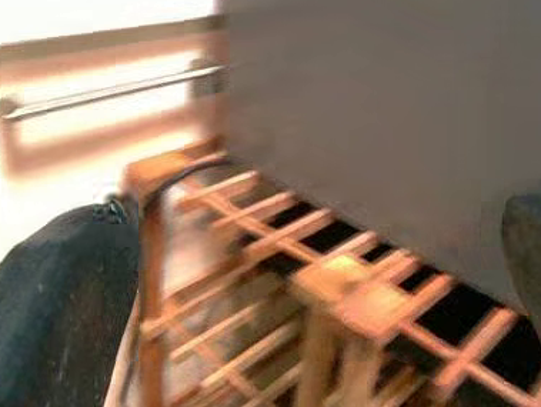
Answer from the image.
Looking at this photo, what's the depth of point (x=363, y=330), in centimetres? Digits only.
37.9

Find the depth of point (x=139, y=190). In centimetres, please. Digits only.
52.5

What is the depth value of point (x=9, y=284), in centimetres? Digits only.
6.9

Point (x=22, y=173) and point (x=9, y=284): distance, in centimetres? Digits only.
42.8

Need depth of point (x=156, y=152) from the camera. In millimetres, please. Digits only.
547

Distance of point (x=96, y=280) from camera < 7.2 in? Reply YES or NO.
YES

